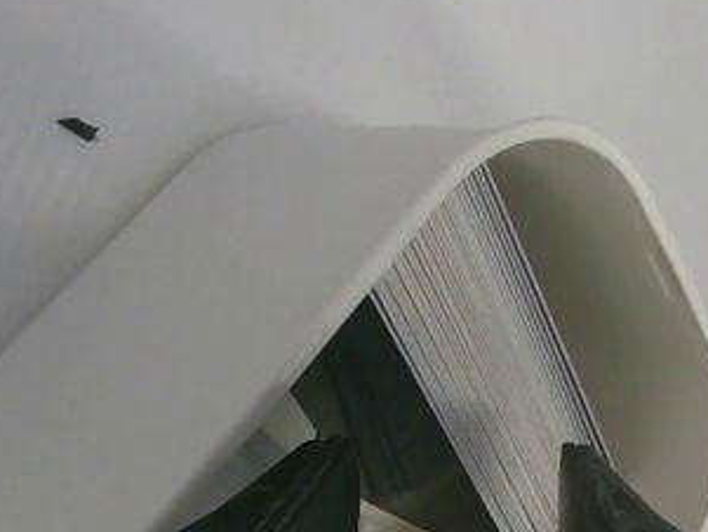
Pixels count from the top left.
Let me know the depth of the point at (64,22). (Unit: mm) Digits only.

172

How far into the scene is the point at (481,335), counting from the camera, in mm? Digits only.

162

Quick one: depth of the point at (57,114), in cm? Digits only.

17

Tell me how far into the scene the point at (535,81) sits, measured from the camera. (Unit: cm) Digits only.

24

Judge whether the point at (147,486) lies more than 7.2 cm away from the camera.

Yes.

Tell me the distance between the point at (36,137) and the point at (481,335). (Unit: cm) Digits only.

8

